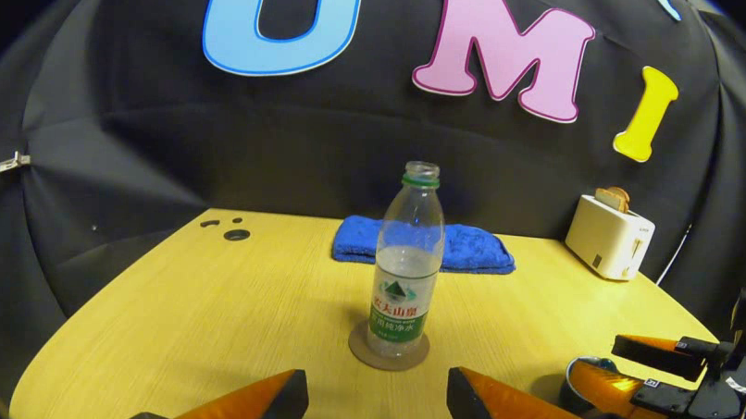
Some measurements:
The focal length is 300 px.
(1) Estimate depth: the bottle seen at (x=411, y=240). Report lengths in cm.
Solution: around 25.0 centimetres
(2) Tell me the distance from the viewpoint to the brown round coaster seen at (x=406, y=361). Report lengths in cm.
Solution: around 31.6 centimetres
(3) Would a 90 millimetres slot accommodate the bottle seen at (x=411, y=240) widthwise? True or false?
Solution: true
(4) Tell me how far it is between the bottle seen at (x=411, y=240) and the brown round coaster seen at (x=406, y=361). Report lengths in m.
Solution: around 0.172 metres
